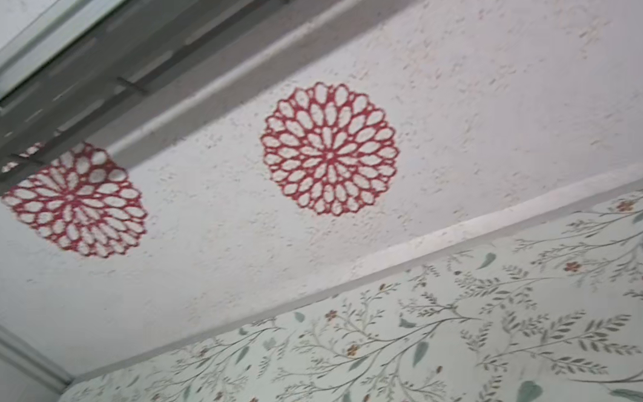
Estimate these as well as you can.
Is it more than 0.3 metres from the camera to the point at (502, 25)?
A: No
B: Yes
B: Yes
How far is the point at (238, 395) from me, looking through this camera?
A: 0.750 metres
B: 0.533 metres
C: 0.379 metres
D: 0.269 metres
B: 0.533 metres
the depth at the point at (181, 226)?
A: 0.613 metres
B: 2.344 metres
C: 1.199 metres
A: 0.613 metres
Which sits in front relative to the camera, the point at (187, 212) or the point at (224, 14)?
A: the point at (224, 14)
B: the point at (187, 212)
A: the point at (224, 14)
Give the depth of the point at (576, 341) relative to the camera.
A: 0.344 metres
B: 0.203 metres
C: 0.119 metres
A: 0.344 metres
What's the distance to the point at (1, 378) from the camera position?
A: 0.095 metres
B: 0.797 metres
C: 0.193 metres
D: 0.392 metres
B: 0.797 metres
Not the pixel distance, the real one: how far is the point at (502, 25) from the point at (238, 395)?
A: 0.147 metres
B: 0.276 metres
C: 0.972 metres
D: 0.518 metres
D: 0.518 metres
